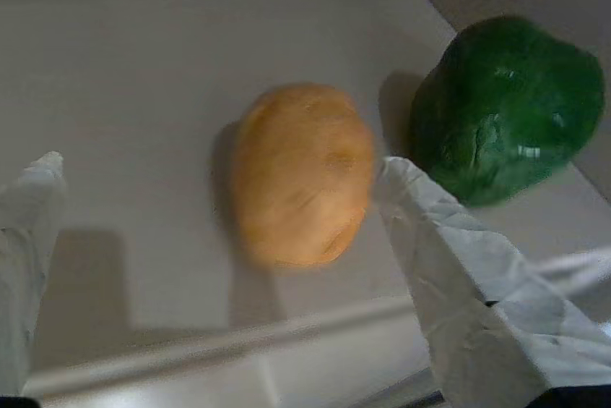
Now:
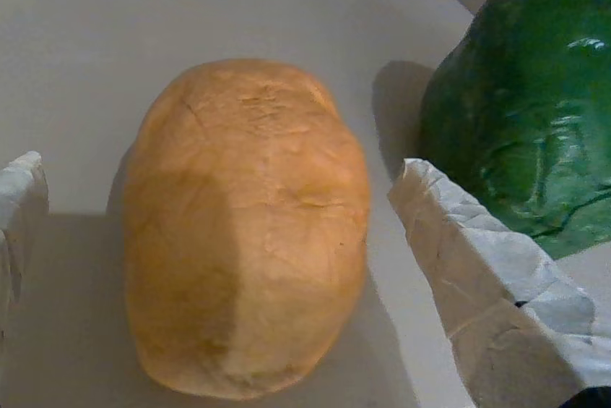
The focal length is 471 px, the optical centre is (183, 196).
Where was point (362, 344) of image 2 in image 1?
[368, 256]
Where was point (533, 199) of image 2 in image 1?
[472, 165]
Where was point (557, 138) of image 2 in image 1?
[485, 129]
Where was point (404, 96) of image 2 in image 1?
[402, 97]
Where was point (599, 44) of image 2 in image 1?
[511, 73]
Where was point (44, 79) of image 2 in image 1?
[151, 85]
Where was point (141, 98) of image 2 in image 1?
[218, 99]
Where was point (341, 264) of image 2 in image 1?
[357, 194]
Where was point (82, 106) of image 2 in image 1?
[180, 104]
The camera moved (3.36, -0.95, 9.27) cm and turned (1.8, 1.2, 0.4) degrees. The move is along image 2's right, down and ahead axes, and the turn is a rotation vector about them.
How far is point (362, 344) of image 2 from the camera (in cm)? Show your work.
Match in image 1: (368, 256)
Lens distortion: small
Without the rotation = (368, 256) rotated by (-1.8, -1.2, -0.4) degrees = (358, 269)
Parallax in y = 269 - 344 = -75 px
Pixels from centre = 269 - 196 = 73 px
Depth = (focal length * move down - pixels from centre * move ahead) / parallax = (471 * (-0.95) - 73 * 9.27) / (-75) = (-447.45 - 676.71) / (-75) = -1124.16 / (-75) = 15.0 cm
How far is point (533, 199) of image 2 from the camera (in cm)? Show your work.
Match in image 1: (472, 165)
Lens distortion: small
Without the rotation = (472, 165) rotated by (-1.8, -1.2, -0.4) degrees = (458, 178)
Parallax in x = 458 - 533 = -75 px
Pixels from centre = 458 - 183 = 275 px
Depth = (focal length * move right - pixels from centre * move ahead) / parallax = (471 * 3.36 - 275 * 9.27) / (-75) = (1582.56 - 2549.25) / (-75) = -966.69 / (-75) = 12.9 cm
